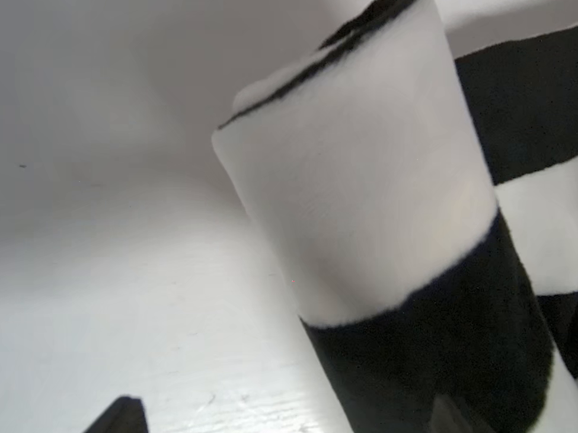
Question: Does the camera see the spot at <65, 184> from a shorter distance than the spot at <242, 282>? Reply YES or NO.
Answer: YES.

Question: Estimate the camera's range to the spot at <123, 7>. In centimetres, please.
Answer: In camera coordinates, the spot at <123, 7> has a depth of 14.5 cm.

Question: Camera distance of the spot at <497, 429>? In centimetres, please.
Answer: Relative to the camera, the spot at <497, 429> sits at a depth of 12.9 cm.

